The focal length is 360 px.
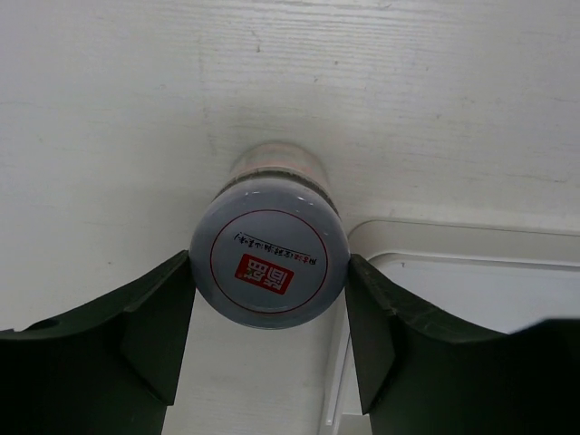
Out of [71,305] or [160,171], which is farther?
[71,305]

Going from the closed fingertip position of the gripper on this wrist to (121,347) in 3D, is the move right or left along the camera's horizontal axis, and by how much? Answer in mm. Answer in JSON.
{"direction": "left", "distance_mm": 32}

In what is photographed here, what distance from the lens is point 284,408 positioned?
0.291 m

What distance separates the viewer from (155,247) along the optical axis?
0.781ft

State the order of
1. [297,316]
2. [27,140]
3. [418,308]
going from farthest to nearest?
[27,140] > [297,316] > [418,308]

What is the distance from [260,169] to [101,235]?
14.7 cm

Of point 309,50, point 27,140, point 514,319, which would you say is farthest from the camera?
point 514,319

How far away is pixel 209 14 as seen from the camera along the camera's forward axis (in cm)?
18.6

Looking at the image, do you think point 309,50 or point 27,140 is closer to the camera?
point 309,50

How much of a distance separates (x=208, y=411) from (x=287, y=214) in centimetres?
24.2

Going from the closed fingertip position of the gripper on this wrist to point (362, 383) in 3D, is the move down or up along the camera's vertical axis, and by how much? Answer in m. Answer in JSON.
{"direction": "down", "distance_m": 0.035}

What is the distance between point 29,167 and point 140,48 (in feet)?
0.340

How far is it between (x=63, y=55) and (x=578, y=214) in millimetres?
322

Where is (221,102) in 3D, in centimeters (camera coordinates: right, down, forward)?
(-3.5, -6.7, 20.3)

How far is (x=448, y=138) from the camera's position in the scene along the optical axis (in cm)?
20.7

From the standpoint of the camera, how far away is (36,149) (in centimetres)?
21.5

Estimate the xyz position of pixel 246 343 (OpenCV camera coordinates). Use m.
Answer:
(-0.027, 0.092, 0.267)

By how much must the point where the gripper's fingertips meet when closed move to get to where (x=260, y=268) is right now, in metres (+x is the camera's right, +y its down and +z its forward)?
(-0.003, 0.001, -0.015)

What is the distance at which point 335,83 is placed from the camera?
0.648 feet

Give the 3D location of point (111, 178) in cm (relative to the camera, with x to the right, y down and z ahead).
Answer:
(-10.7, -2.7, 22.0)

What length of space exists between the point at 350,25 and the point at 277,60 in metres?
0.042

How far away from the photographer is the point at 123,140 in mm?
212

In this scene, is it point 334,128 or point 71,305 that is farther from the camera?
point 71,305

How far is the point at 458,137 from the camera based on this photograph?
0.207m

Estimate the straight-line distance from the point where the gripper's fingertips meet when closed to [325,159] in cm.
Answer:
8.9

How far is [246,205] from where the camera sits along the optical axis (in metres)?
0.125

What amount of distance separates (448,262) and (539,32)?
0.130m
